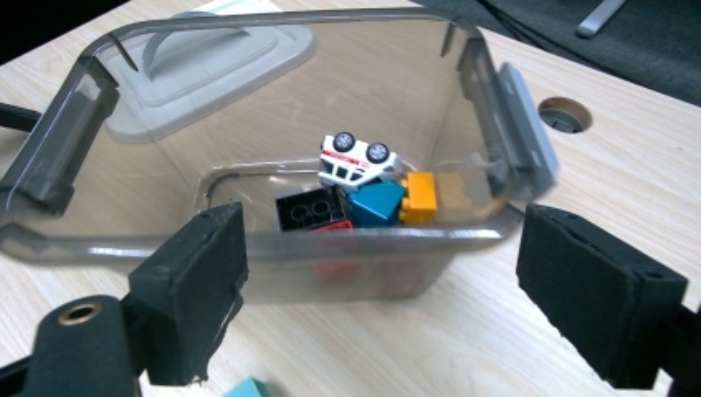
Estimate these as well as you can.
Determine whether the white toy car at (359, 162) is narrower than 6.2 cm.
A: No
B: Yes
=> B
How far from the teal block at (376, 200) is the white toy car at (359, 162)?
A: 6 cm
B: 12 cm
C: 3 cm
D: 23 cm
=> C
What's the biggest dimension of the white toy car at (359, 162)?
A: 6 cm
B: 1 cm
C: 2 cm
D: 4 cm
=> A
